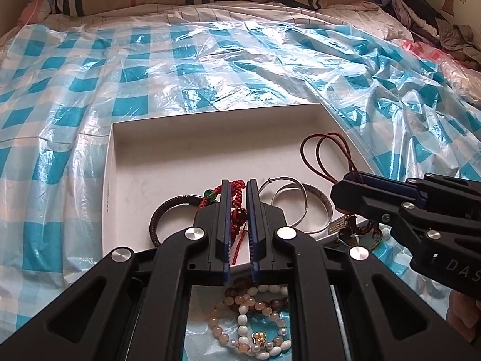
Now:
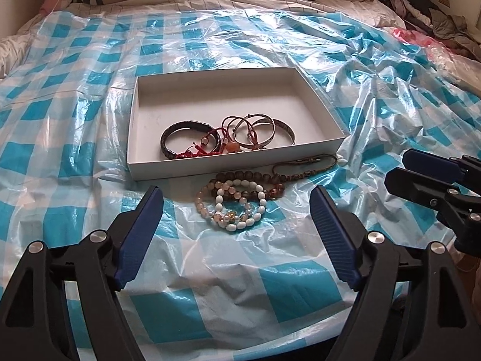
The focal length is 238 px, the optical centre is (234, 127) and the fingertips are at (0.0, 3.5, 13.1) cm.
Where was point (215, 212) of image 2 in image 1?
[238, 338]
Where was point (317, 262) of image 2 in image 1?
out of view
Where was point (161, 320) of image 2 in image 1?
out of view
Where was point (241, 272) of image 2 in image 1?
out of view
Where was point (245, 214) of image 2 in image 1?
[279, 336]
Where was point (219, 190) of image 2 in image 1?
[242, 307]
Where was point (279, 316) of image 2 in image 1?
out of view
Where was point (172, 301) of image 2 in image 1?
out of view
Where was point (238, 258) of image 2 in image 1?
out of view
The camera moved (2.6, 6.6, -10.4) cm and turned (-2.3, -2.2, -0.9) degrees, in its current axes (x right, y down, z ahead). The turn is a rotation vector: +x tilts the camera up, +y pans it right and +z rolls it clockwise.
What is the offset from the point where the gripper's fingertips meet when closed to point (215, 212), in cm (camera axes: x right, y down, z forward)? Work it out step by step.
In image 1: (238, 338)
Lens distortion: too large to triangulate
Estimated depth ~ 24.3 cm
Right of the camera ~ -2.1 cm
Down from the camera ~ 9.1 cm
From the fingertips = (right, down, depth) - fingertips = (-2.1, 9.1, 24.3) - (0.0, 3.5, 13.1) = (-2.1, 5.6, 11.2) cm
Between the fingers? no
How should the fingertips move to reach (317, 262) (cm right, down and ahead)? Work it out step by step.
In image 1: out of view, so can't triangulate
Estimated depth ~ 17.9 cm
Right of the camera ~ 7.5 cm
Down from the camera ~ 12.2 cm
From the fingertips = (right, down, depth) - fingertips = (7.5, 12.2, 17.9) - (0.0, 3.5, 13.1) = (7.5, 8.7, 4.8) cm
Between the fingers? no
